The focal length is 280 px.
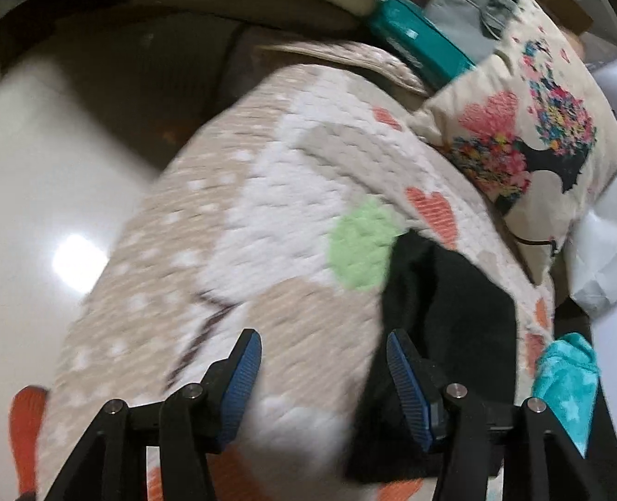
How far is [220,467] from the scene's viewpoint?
113 millimetres

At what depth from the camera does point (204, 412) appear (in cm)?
6.6

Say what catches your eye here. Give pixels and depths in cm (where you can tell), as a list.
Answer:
- folded black pants [451,318]
- printed cushion [533,135]: 26.4 cm
- heart-patterned quilt [278,244]: 18.0 cm
- turquoise fleece blanket [565,380]

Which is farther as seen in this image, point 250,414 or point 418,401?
point 250,414

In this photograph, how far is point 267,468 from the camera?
12.3 centimetres

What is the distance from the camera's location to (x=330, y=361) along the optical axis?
166 millimetres

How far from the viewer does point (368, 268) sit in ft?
0.677

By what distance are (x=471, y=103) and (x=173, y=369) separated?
0.402 meters

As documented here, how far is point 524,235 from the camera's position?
342 mm

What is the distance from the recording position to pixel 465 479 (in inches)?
1.47

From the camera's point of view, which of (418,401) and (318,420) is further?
(318,420)

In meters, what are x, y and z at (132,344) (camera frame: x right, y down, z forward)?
(-0.100, 0.052, 0.132)

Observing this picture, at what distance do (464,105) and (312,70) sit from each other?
0.194 metres

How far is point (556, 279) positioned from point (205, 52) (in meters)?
1.023

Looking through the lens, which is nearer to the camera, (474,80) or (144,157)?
(474,80)

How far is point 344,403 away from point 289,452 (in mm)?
47

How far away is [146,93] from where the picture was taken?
0.528m

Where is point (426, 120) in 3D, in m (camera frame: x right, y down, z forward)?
(0.150, -0.169, 0.316)
